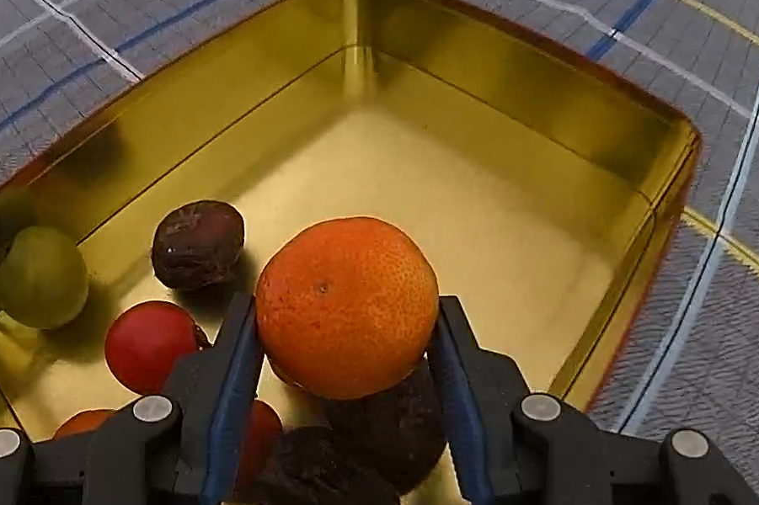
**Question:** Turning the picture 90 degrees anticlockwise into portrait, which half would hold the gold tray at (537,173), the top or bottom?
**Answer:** Top

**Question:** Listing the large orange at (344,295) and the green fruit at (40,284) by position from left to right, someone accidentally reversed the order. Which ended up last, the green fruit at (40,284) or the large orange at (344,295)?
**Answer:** The green fruit

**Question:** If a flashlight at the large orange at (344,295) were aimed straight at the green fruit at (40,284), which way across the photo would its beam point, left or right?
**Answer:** Left

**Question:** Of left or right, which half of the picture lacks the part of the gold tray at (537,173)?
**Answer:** Left

